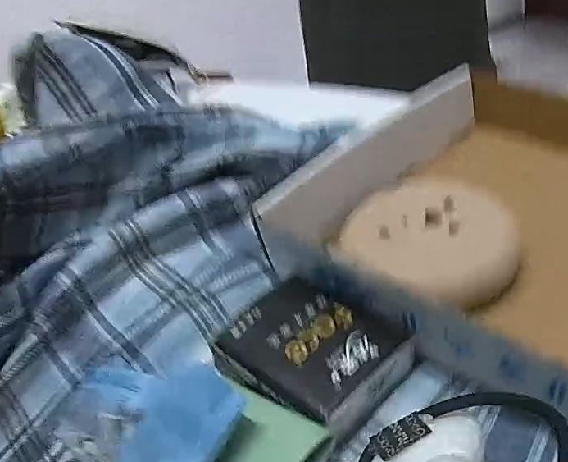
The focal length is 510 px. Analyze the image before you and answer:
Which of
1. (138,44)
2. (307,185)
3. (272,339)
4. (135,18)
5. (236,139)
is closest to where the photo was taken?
(272,339)

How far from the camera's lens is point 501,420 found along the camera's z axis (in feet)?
0.50

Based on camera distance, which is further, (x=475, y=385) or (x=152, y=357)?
(x=152, y=357)

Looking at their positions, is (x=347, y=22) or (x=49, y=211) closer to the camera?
(x=49, y=211)

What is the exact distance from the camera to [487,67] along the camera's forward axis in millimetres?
1051

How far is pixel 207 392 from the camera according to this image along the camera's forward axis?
139mm

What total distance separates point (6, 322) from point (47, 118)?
0.438 ft

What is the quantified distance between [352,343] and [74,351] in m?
0.15

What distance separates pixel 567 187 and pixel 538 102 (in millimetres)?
62

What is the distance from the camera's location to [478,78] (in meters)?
0.30

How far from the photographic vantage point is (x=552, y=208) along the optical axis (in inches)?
9.33

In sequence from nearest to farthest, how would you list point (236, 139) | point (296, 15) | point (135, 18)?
point (236, 139)
point (135, 18)
point (296, 15)

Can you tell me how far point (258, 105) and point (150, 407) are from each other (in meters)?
0.36

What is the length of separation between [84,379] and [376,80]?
953 millimetres

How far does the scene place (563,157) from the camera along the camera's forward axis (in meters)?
0.27

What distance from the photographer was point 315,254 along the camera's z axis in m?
0.20

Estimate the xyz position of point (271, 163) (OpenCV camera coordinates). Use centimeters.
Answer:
(-0.8, -3.9, 28.9)

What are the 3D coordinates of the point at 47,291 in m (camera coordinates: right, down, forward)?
(-0.129, 0.025, 0.249)

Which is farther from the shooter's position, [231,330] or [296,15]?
[296,15]

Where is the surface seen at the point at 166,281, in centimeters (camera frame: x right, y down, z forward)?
(-6.1, 2.4, 25.8)

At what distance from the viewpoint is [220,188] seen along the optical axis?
0.29 meters

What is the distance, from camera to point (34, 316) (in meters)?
0.24

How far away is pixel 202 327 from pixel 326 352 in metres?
0.07
